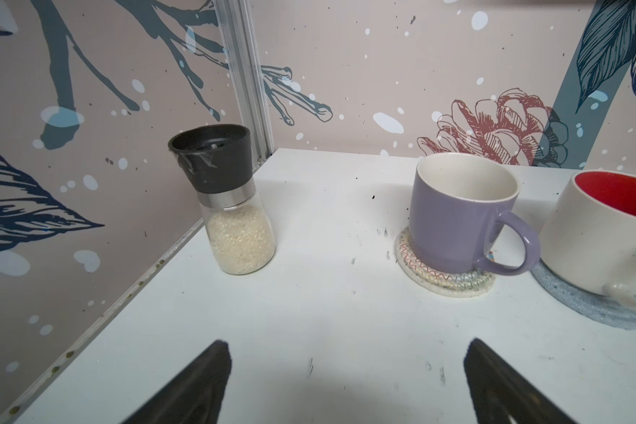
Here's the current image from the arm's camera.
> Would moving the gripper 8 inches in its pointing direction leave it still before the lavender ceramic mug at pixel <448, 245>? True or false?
false
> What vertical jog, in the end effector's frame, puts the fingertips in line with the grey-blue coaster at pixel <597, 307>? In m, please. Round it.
0.08 metres down
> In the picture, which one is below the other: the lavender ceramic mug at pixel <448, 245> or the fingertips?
the fingertips
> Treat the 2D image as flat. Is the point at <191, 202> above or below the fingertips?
above
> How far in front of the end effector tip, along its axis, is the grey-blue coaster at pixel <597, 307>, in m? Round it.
roughly 0.09 metres
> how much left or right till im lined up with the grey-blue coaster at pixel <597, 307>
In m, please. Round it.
0.22 metres right
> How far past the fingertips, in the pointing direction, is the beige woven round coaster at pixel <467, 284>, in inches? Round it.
roughly 5 inches
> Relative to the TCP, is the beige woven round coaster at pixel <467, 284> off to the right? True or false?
true
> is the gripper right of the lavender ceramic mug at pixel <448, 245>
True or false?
false
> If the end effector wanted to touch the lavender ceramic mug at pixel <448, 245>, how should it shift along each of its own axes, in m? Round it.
0.09 metres right, then 0.04 metres down, then 0.12 metres forward
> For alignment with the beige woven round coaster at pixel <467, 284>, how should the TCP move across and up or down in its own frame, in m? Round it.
0.12 metres right, then 0.08 metres down
